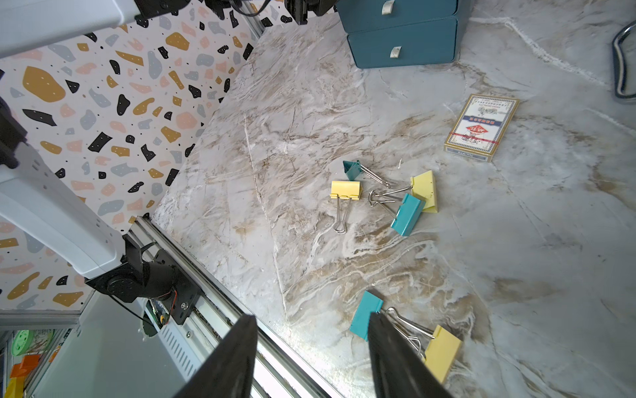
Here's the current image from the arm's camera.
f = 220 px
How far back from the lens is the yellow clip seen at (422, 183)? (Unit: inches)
I'd say 12.3 in.

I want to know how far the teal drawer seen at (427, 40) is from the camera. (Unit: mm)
The depth is 363 mm.

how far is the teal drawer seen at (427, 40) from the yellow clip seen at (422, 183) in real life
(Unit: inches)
Looks like 9.0 in.

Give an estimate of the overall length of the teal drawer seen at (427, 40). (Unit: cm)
I make the teal drawer seen at (427, 40) about 18.3 cm.

